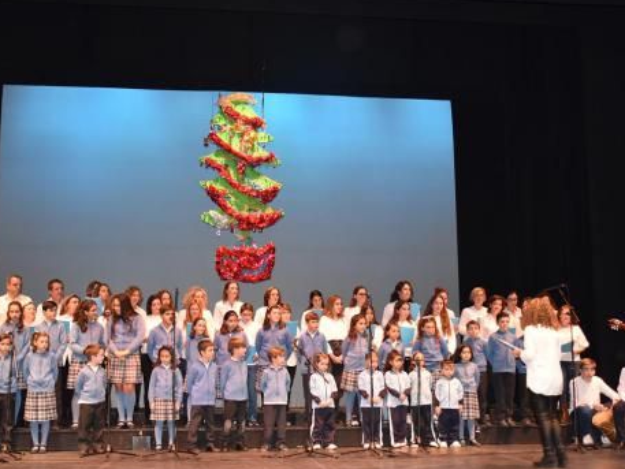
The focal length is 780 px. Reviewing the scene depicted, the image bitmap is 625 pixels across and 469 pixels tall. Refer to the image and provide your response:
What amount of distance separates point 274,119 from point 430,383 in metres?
4.25

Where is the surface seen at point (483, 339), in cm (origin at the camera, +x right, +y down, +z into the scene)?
(178, 110, 820)

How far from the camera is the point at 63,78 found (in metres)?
9.48

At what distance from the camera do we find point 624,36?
9417 mm

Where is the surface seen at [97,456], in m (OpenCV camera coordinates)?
(-1.82, 1.88, 6.57)

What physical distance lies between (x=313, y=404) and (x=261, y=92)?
4369 mm

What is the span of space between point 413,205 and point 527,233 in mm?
1520

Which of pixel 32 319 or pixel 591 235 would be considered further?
pixel 591 235

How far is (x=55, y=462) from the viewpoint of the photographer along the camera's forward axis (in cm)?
605

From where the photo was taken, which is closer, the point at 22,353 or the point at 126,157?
the point at 22,353

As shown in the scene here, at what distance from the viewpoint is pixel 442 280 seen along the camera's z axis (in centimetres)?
1033

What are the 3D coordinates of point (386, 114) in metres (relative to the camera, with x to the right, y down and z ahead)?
(0.98, -1.59, 10.44)

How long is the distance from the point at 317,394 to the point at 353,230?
11.4 feet

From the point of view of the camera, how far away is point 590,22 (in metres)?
9.47

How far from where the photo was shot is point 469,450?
23.0 ft

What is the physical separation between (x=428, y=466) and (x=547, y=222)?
5.22 metres

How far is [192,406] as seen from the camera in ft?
23.4

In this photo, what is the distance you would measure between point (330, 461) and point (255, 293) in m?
4.03

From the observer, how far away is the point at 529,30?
10.4 metres

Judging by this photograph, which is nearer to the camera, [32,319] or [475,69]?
[32,319]

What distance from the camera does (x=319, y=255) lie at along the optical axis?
1016 cm
